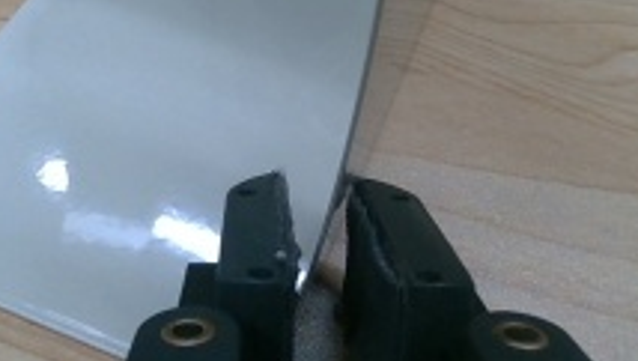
Looking at the point at (520, 323) and the shiny base plate at (126, 105), what sits nearer the lens is the point at (520, 323).
In the depth comparison of the point at (1, 258) and the point at (242, 272), the closer one is the point at (242, 272).
From the camera's viewpoint, the closer of the point at (290, 237) and the point at (591, 28) is the point at (290, 237).
